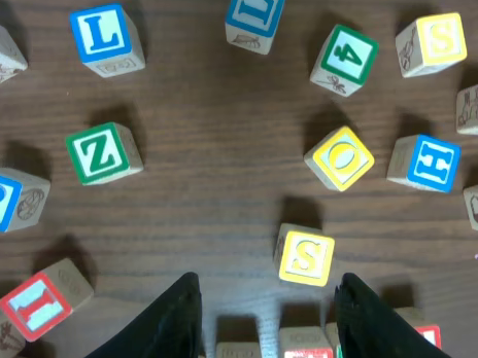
To make the yellow cube at (340,158) bump the blue cube at (258,13) by a sideways shove, should the shove go leftward or rightward, as the camera sees it? leftward
Which half, top or bottom, does the yellow cube at (340,158) occupy after the frame is given a three-quarter turn anticlockwise? bottom
